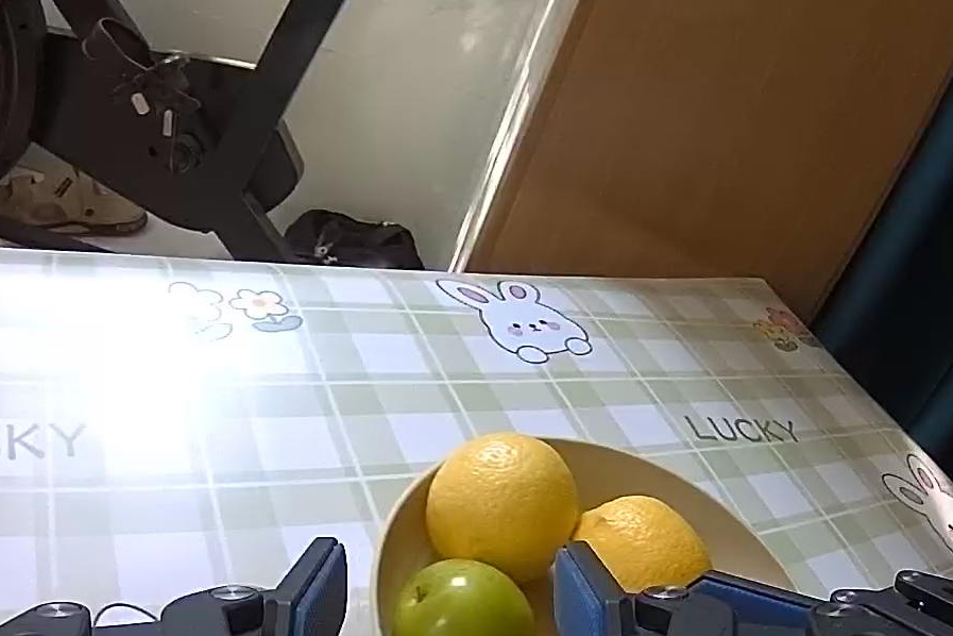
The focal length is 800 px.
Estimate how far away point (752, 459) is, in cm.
43.6
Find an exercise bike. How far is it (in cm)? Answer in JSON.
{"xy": [182, 133], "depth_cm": 96.8}
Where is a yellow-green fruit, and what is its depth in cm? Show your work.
Pixel: (500, 503)
Edge pixels: (432, 480), (574, 524)
Apparent size = sqrt((574 - 432)^2 + (524 - 480)^2) = 149 px
Physical size: about 5.5 cm
Distance from the camera = focal length * physical size / apparent size = 800 * 5.5 / 149 = 29.5 cm
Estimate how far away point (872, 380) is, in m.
0.647
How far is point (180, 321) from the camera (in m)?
0.377
